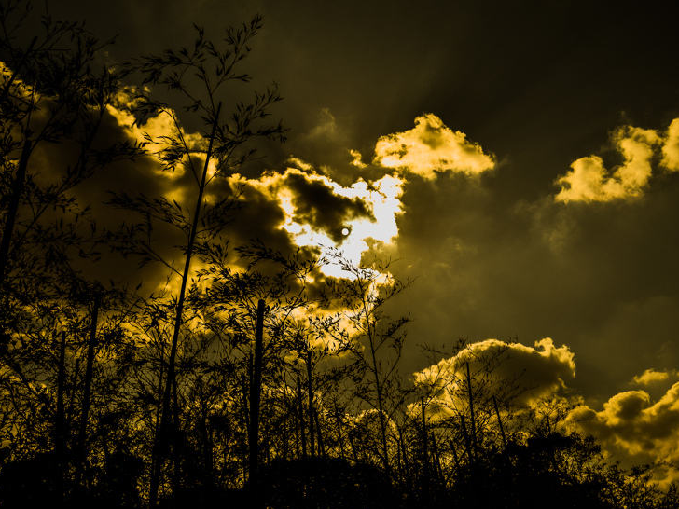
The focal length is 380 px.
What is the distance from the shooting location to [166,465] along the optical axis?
9.92 metres

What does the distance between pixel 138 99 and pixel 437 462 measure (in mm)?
9185

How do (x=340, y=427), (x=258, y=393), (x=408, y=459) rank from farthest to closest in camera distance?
(x=340, y=427), (x=408, y=459), (x=258, y=393)

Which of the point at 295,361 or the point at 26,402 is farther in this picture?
the point at 295,361

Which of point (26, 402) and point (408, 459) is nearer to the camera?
point (26, 402)

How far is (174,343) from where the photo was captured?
526 cm

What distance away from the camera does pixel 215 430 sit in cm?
1008

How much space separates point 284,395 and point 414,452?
3.44m

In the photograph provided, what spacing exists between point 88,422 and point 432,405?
759 centimetres

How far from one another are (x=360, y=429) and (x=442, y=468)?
206 centimetres

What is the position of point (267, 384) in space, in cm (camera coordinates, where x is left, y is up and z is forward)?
(156, -290, 876)

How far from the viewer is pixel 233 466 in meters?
11.0

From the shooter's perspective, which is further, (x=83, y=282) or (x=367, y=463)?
(x=367, y=463)

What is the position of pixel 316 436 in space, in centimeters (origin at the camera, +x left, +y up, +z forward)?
(58, -517, 1106)

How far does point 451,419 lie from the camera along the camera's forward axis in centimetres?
1009

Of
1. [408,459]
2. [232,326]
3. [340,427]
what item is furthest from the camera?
[340,427]

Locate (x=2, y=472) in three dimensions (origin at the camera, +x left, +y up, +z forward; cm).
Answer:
(424, -276, 530)

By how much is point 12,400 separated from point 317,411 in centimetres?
680

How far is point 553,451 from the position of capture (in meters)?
11.4

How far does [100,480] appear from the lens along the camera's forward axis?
755 cm

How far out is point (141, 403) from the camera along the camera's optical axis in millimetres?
7652

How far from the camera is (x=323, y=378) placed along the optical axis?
10.6 meters

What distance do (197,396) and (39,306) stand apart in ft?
14.7
